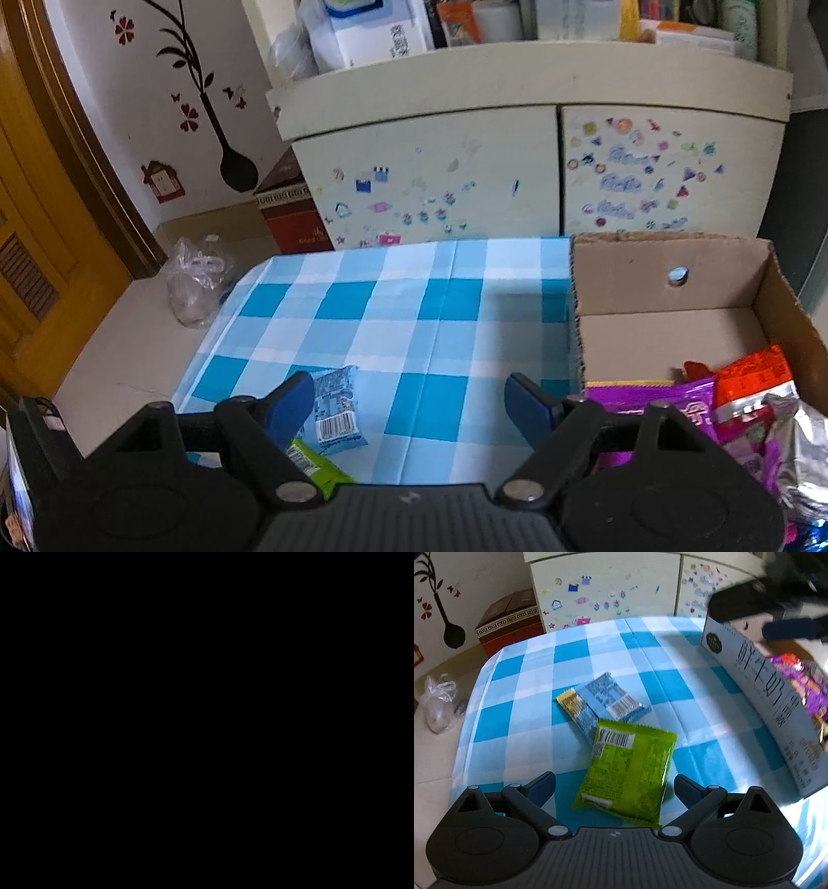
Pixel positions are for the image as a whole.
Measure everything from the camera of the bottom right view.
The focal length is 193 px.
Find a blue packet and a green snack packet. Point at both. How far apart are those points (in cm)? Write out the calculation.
Blue packet: at (605, 700), depth ≈ 19.0 cm
Green snack packet: at (629, 772), depth ≈ 14.4 cm
Difference in the image plane ≈ 6.5 cm
Depth difference = 19.0 − 14.4 = 4.6 cm
Distance = √(difference in the image plane² + depth difference²) = √(6.5² + 4.6²) = 8.0 cm
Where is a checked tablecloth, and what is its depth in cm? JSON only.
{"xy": [595, 661], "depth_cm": 25.2}
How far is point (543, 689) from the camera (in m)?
0.228
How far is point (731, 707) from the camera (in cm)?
20.0
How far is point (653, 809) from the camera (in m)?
0.132
